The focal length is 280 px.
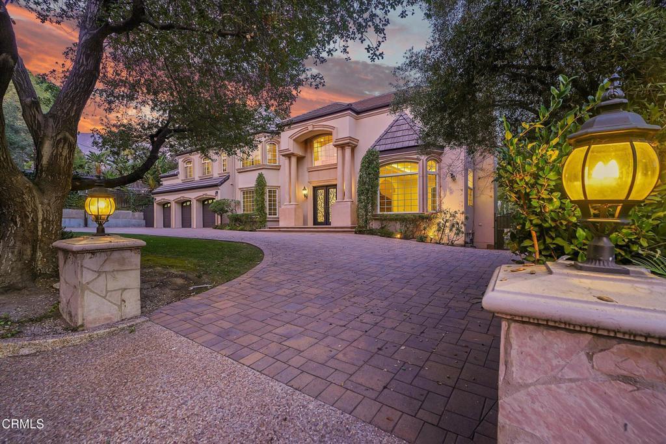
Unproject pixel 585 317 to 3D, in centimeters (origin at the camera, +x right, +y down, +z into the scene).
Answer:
(95, 36, 105)

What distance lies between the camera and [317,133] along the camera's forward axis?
671 inches

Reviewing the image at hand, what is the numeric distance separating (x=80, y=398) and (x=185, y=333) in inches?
43.2

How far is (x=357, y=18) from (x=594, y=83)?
4557 millimetres

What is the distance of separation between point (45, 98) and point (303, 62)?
6.90m

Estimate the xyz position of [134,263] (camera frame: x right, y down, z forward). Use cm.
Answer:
(-261, 55, 364)

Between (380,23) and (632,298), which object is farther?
(380,23)

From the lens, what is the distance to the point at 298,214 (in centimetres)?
1739

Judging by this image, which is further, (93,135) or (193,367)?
(93,135)

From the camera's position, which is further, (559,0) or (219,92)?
(219,92)

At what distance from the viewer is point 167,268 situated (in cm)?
559

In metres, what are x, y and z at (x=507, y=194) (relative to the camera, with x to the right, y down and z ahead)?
(1.44, -0.22, 2.29)

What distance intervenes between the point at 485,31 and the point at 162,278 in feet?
22.6

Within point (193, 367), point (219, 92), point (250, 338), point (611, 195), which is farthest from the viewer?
point (219, 92)

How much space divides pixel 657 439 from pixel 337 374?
187 centimetres

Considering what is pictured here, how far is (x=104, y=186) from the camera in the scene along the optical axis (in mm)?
4672

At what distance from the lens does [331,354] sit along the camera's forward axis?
270 cm

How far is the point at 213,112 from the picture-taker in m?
7.31

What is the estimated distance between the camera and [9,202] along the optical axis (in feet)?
13.5

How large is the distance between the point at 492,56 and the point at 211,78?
617cm

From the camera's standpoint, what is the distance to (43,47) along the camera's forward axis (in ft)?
20.5

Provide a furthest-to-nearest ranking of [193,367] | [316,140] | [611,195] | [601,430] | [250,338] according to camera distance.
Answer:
[316,140]
[250,338]
[193,367]
[611,195]
[601,430]

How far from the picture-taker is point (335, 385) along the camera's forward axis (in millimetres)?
2254
